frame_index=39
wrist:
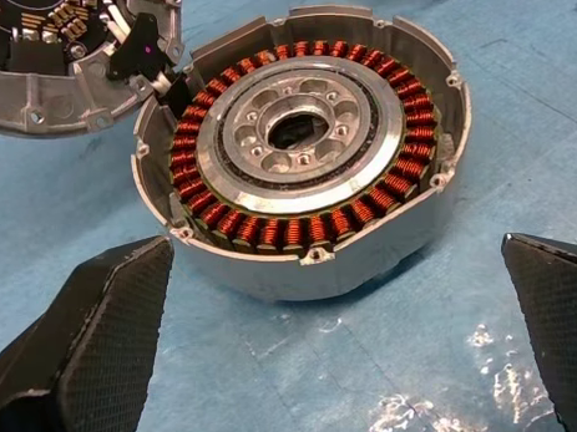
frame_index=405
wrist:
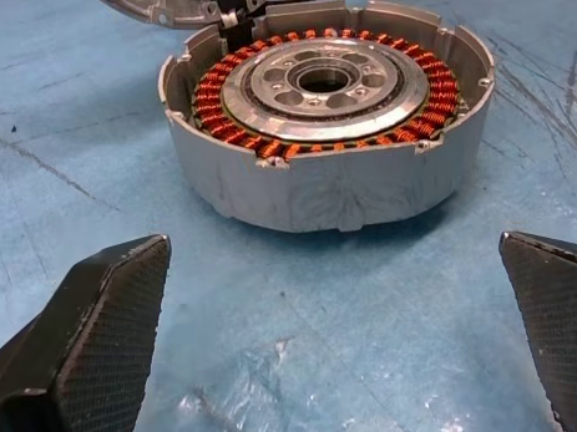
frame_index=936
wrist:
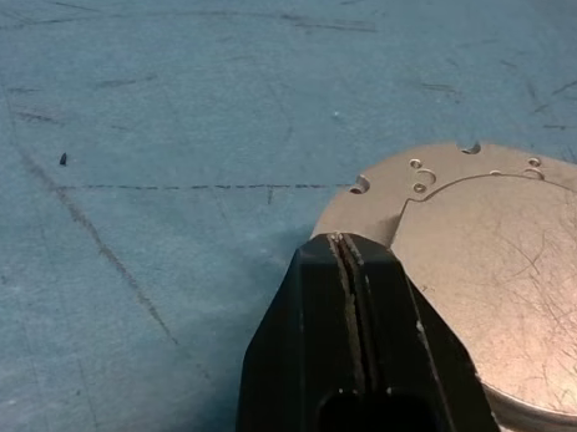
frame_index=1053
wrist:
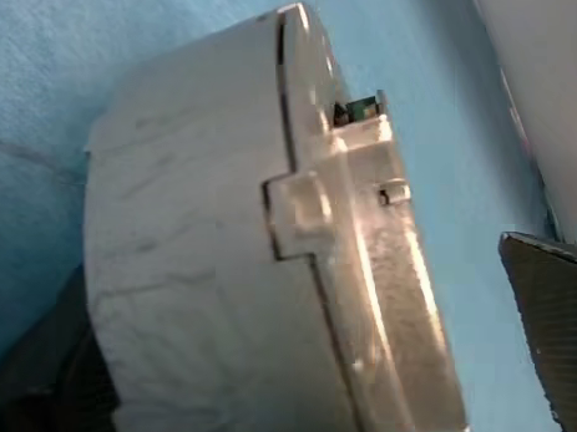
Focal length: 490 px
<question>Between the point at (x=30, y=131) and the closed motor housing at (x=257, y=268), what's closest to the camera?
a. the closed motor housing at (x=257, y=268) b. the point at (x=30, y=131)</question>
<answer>a. the closed motor housing at (x=257, y=268)</answer>
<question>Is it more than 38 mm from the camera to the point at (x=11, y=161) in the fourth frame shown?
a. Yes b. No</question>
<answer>a. Yes</answer>
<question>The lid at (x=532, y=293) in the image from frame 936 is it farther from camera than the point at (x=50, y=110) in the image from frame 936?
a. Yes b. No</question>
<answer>b. No</answer>
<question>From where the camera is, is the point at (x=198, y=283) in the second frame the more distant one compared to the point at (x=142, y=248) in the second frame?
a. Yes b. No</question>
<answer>a. Yes</answer>
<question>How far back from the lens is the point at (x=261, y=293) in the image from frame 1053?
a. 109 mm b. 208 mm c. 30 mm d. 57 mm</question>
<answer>d. 57 mm</answer>
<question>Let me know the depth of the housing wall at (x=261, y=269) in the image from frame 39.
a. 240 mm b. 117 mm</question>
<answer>b. 117 mm</answer>
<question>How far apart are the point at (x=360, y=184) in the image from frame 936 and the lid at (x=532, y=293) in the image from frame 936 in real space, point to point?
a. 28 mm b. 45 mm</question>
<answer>b. 45 mm</answer>
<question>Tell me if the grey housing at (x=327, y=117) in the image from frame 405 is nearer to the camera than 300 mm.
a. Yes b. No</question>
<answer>a. Yes</answer>
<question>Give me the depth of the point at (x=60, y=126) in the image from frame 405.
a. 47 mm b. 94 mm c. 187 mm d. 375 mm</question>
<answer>c. 187 mm</answer>
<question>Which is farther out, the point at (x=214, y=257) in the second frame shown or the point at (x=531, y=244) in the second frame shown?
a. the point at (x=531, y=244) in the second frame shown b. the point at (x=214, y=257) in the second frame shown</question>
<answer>b. the point at (x=214, y=257) in the second frame shown</answer>
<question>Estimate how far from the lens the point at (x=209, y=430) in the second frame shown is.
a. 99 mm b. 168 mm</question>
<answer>a. 99 mm</answer>
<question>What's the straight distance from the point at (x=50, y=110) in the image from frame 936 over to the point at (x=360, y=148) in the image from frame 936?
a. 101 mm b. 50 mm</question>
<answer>a. 101 mm</answer>
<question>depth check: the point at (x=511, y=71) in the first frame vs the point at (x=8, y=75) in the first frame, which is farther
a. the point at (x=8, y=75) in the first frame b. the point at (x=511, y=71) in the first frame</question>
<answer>b. the point at (x=511, y=71) in the first frame</answer>
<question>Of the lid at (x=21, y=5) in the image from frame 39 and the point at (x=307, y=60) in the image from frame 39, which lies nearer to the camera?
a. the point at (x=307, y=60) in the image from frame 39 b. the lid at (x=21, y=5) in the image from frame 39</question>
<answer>b. the lid at (x=21, y=5) in the image from frame 39</answer>
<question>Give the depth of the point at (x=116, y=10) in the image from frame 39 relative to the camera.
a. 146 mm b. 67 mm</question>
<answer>a. 146 mm</answer>
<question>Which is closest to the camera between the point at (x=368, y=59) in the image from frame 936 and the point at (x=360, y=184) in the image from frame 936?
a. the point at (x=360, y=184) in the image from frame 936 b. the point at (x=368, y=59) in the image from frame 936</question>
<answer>a. the point at (x=360, y=184) in the image from frame 936</answer>
